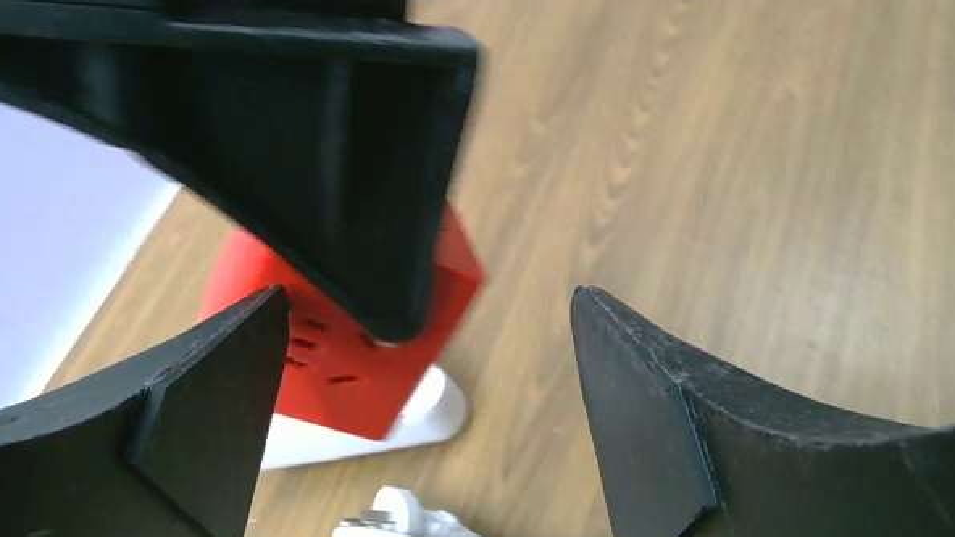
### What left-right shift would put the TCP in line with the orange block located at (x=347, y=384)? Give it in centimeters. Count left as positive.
2.2

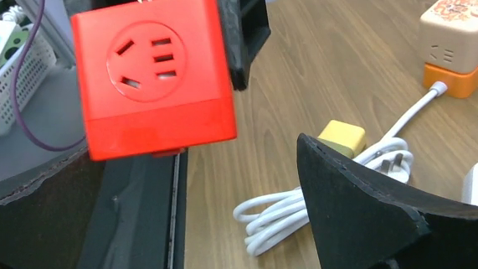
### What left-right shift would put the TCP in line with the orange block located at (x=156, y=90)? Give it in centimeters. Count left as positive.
1.6

